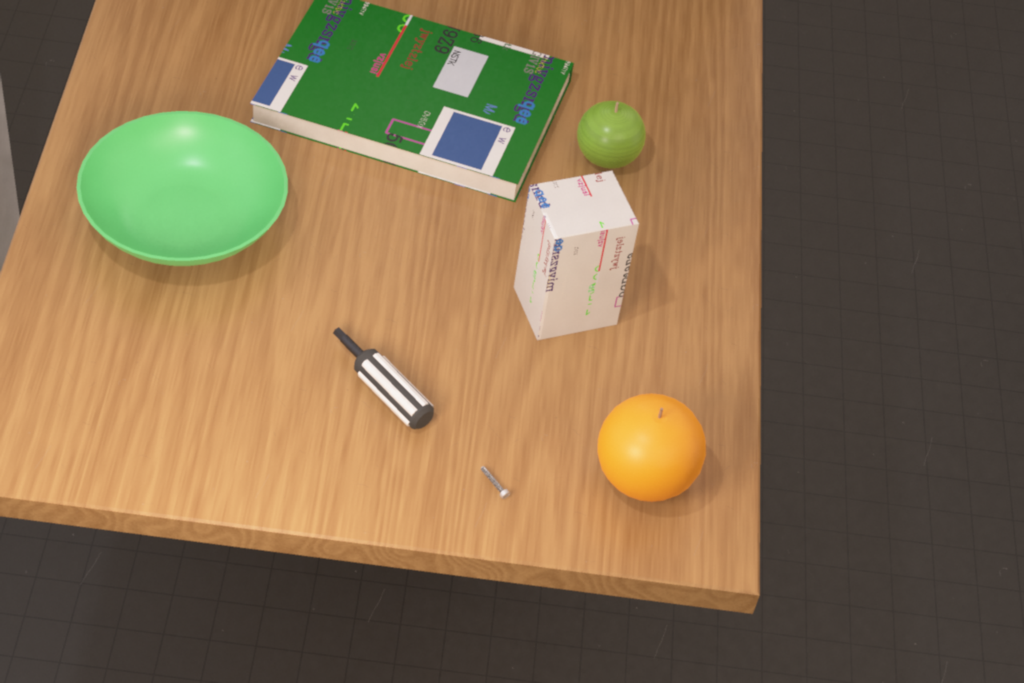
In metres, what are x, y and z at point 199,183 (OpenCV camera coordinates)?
(-0.267, -0.135, 1.657)

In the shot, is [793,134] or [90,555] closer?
[90,555]

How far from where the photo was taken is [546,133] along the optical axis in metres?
1.744

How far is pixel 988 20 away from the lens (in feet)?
9.865

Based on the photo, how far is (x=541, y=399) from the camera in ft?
5.083

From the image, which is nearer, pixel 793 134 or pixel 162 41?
pixel 162 41

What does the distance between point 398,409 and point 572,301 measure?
0.559ft

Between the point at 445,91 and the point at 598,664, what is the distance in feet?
2.518

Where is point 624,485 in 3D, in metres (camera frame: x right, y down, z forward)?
(0.085, 0.108, 1.460)

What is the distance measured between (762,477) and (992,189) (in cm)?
65.4

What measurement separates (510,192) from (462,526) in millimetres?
349

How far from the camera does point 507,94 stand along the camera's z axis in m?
1.740

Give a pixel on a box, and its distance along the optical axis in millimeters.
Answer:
(574, 254), 1517 millimeters

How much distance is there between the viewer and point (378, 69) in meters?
1.744

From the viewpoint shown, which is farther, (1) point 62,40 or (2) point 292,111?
(1) point 62,40

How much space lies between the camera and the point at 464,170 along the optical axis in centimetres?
168.0

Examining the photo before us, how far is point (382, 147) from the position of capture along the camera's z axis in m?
1.691

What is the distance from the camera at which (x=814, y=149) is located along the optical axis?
278.0 cm

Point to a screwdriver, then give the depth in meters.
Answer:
(389,384), 1.513 meters
